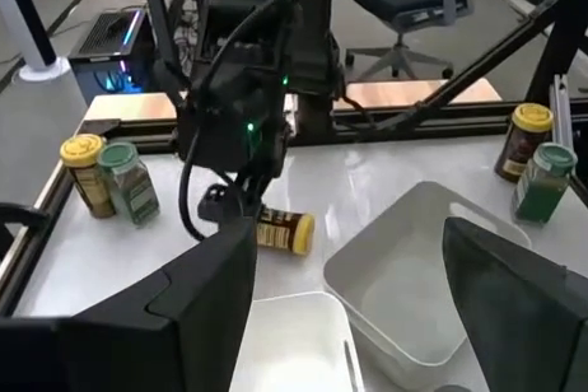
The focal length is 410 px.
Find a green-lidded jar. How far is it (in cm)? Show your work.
Location: (129, 182)
Opposite edges: (114, 142), (143, 223)
Span in pixels = √((143 - 114)² + (223 - 142)²) = 86 px
True span ≈ 11.3 cm
Depth = focal length · true span / span in pixels = 410 · 11.3 / 86 = 53.9 cm
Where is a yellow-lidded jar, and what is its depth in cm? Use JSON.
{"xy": [80, 149], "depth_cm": 49.0}
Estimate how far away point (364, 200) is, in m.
0.580
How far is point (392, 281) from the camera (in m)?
0.478
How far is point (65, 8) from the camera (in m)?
3.294
